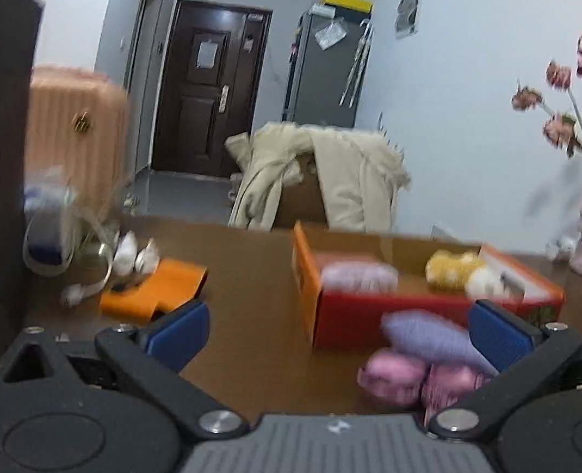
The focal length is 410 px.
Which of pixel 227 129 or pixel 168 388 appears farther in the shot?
pixel 227 129

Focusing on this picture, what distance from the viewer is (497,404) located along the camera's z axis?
0.207 ft

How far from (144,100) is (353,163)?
3526mm

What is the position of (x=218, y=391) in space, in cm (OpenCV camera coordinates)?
(-6.4, 13.2, 32.6)

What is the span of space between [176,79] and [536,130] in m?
4.234

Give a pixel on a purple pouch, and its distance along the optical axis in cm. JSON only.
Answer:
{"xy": [429, 338], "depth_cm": 32.0}

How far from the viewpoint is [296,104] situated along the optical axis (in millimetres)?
3069

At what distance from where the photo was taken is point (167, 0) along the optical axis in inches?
151.09

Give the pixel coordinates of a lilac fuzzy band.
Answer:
(359, 276)

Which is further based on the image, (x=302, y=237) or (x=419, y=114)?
(x=419, y=114)

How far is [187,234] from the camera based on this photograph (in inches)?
27.35

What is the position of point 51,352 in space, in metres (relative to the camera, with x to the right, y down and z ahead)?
(-0.057, 0.028, 0.082)

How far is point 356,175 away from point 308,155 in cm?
16.8

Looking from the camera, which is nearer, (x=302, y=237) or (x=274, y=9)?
(x=302, y=237)

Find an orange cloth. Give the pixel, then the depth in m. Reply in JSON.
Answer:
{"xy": [152, 292], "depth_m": 0.456}

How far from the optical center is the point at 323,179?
1289 millimetres

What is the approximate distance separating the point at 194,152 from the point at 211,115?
0.473m

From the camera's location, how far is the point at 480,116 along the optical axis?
56.49 inches

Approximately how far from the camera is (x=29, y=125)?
0.490m

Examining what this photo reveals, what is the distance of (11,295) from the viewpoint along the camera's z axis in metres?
0.310
